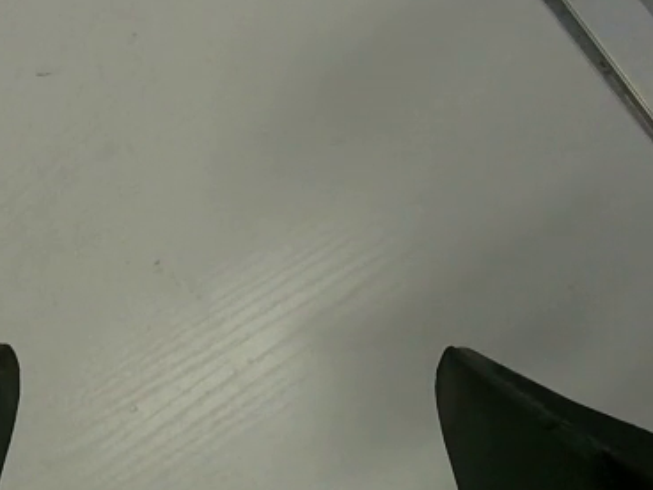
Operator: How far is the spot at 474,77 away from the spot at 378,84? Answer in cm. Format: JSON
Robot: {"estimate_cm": 3.5}
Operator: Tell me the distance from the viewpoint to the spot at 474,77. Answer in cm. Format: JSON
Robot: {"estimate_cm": 26.7}
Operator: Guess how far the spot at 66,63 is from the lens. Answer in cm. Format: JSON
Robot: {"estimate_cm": 29.9}
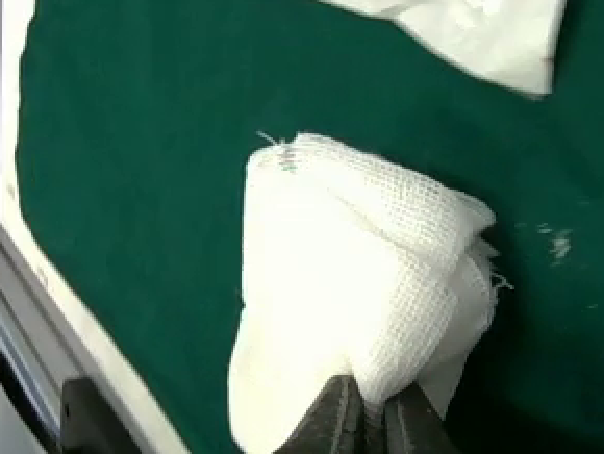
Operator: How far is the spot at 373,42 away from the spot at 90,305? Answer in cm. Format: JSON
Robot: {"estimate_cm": 18.8}
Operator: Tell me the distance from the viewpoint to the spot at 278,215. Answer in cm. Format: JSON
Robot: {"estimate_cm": 15.6}
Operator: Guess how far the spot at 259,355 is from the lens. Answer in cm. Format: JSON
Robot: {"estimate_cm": 16.2}
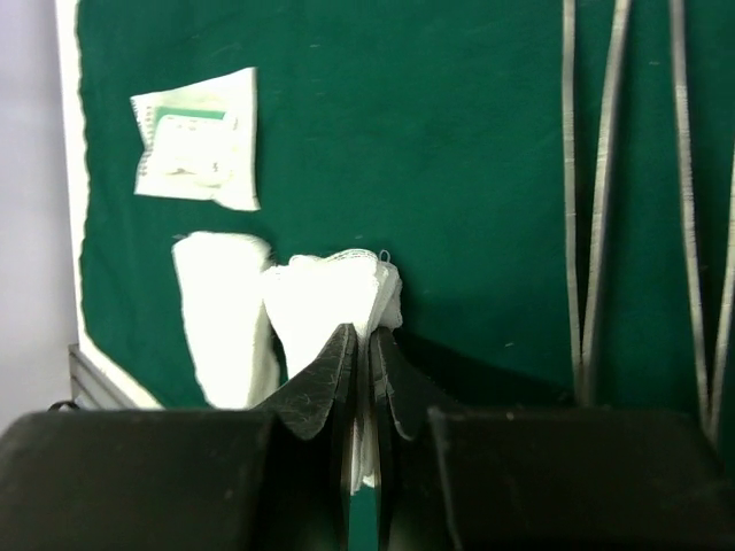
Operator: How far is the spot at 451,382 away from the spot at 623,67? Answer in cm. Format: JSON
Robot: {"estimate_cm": 8.7}
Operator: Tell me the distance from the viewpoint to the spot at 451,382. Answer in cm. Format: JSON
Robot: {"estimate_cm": 12.9}
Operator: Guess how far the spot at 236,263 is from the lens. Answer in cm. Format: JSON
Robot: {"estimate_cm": 18.9}
